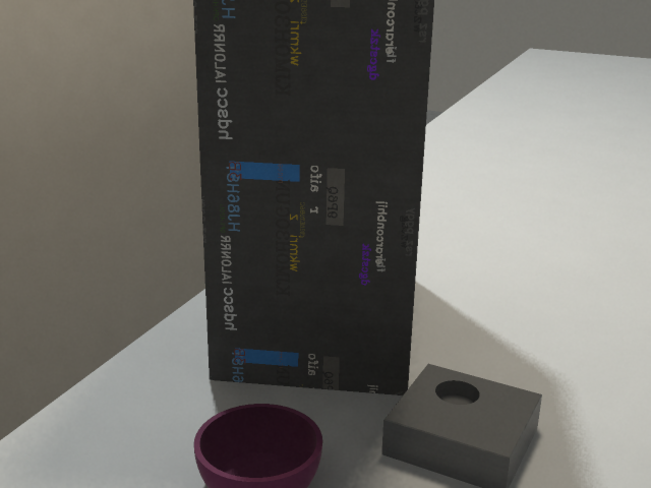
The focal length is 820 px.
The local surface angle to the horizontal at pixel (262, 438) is 65°.
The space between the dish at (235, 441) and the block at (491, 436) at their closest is 3.4 centimeters.
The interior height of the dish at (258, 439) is 2.2 centimeters.
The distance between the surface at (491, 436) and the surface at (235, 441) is 12.3 centimeters.
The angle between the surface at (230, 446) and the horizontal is 65°.
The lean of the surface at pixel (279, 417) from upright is 6°.
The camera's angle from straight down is 67°.
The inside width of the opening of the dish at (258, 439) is 5.4 centimeters.
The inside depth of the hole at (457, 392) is 0.9 centimeters.
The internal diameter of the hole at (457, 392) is 2.3 centimeters.
